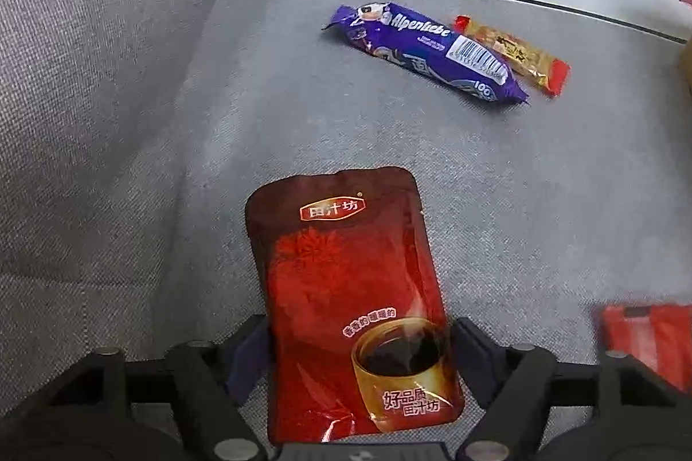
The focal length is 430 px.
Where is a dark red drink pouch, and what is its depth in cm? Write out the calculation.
Location: (352, 299)
Edge pixels: (266, 314), (441, 293)
Size in the image = sqrt((441 - 266)^2 + (314 - 293)^2) = 176 px
Actual size ≈ 6.4 cm
Distance from the camera = focal length * actual size / size in the image = 430 * 6.4 / 176 = 15.6 cm
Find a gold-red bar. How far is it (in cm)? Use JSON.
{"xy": [520, 55], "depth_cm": 21.3}
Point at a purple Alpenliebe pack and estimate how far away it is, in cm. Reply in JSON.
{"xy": [427, 51], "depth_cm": 20.4}
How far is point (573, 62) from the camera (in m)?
0.229
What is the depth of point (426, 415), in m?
0.140
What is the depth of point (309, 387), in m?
0.140
